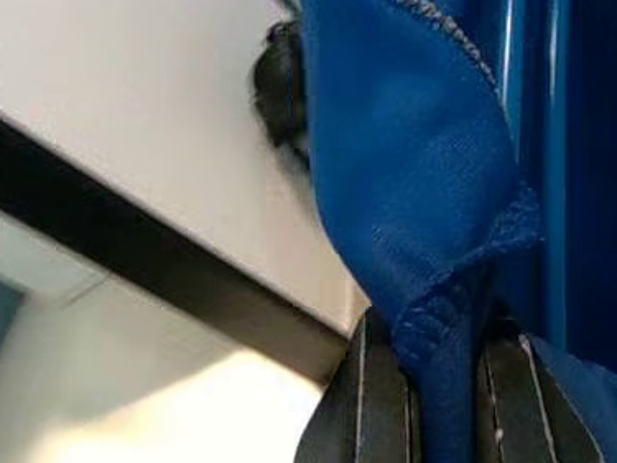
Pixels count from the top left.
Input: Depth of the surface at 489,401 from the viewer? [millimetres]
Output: 75 mm
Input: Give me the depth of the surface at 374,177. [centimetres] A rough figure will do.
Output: 9 cm
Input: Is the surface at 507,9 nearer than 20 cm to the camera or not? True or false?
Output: true
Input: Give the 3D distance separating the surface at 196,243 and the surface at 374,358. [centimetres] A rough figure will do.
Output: 98 cm
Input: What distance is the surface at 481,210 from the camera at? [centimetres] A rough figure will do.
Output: 8 cm
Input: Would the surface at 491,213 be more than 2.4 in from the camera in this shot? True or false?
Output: true
